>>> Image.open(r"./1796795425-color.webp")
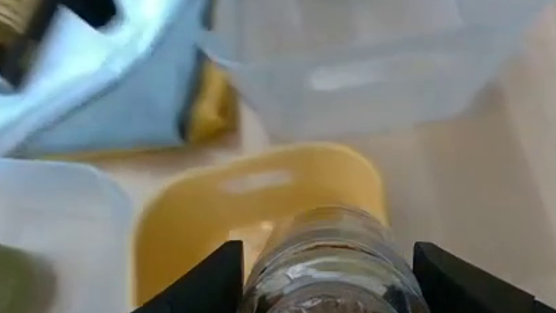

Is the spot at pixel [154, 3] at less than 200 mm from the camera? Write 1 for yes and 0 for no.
0
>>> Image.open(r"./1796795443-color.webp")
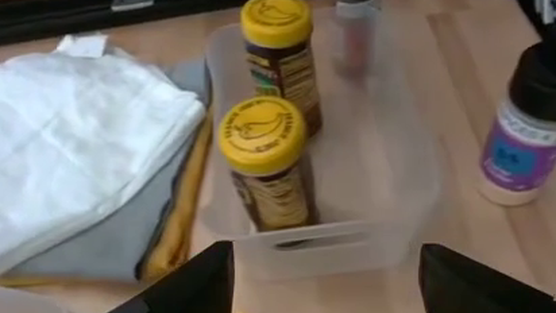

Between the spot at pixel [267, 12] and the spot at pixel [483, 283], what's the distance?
257 mm.
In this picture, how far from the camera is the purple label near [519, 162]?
279 mm.
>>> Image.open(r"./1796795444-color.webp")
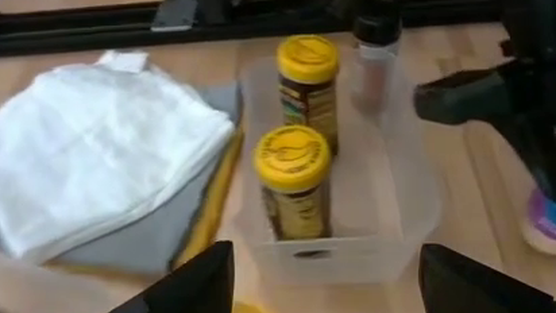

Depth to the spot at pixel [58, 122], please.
468 mm.
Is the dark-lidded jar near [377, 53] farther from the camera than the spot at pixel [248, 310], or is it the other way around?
The dark-lidded jar near [377, 53].
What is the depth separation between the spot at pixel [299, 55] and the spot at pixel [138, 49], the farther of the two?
223 mm.
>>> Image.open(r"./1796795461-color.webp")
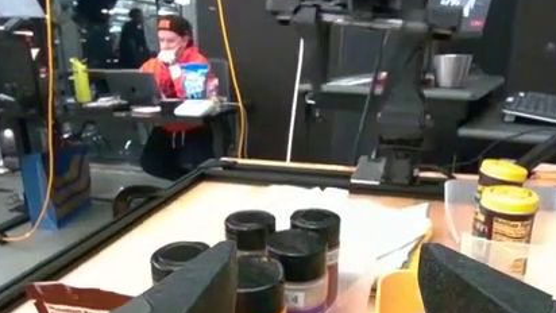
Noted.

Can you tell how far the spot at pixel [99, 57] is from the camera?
3562 mm.
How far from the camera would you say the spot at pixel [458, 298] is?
83 mm.
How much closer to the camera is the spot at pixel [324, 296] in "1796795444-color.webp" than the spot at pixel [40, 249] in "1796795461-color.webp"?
2053 mm.
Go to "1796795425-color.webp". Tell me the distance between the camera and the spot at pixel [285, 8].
282 mm.
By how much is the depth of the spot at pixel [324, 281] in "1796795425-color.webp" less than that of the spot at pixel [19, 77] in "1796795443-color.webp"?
366 mm.
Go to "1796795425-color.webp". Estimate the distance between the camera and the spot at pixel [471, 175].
218 mm.
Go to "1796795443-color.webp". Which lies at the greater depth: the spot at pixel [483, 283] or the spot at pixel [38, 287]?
The spot at pixel [38, 287].
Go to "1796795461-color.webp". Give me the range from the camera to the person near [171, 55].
2651 mm.
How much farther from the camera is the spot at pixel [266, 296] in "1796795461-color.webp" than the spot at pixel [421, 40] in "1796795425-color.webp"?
80 mm.
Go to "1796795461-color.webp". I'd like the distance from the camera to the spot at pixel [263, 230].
359 mm.
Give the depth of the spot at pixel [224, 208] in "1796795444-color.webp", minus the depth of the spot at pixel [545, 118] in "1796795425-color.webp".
172 mm.
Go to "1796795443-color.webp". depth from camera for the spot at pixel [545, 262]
286 mm.
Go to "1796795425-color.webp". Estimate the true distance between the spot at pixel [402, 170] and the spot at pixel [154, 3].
190 mm.
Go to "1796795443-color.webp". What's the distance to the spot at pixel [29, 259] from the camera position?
322 mm.
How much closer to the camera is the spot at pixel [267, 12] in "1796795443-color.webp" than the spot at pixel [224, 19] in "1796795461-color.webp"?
2234 mm.
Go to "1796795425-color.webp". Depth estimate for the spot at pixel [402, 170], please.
226 mm.
